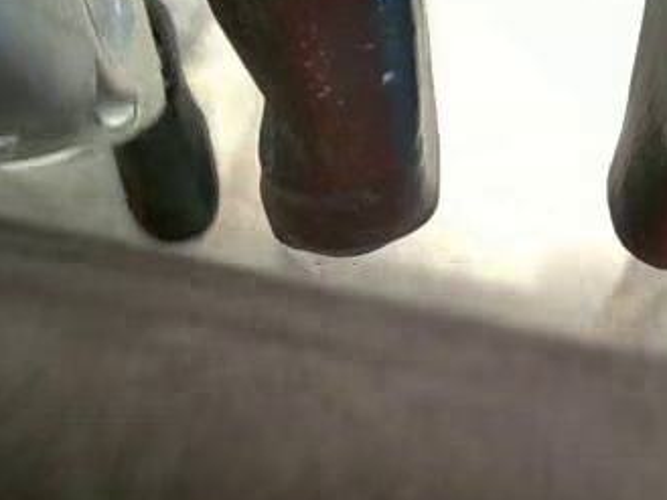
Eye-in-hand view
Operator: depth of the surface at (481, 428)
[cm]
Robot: 27.2 centimetres
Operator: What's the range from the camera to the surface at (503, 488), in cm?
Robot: 26.0 centimetres
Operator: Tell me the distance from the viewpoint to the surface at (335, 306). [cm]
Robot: 31.1 centimetres
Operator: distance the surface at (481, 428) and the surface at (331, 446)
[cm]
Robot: 5.3 centimetres
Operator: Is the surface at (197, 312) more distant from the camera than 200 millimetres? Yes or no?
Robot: yes
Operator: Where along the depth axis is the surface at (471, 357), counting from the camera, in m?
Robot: 0.299 metres
